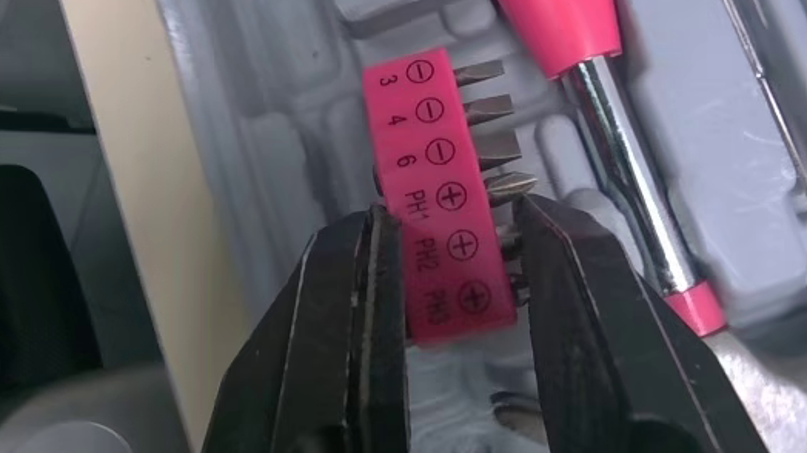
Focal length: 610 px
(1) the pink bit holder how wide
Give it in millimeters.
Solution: The span of the pink bit holder from edge to edge is 16 millimetres.
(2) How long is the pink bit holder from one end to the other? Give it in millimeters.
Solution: Judging from the image, the pink bit holder is about 48 millimetres long.
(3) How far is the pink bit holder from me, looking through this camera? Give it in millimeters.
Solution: The camera is separated from the pink bit holder by 102 millimetres.
